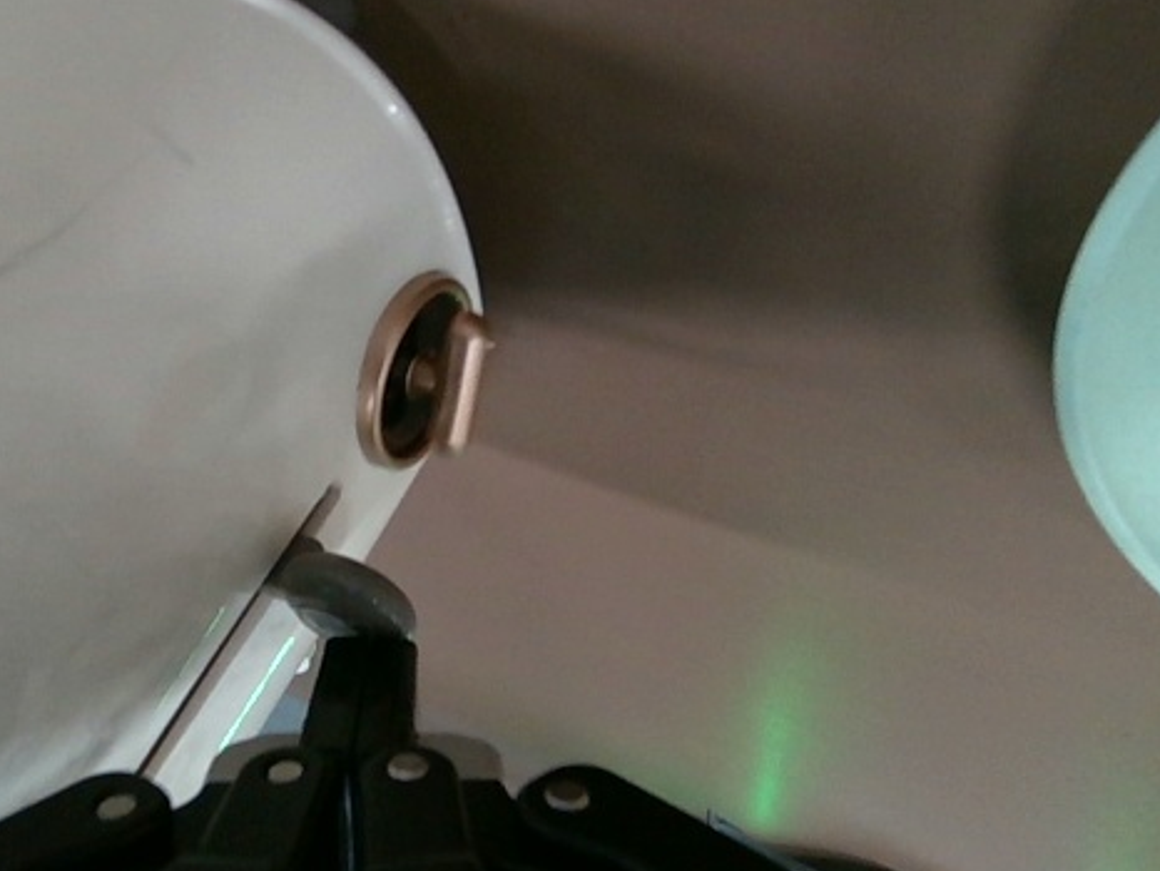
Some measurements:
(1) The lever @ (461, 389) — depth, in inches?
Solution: ~7.2 in
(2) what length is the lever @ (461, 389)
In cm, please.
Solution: ~3.7 cm
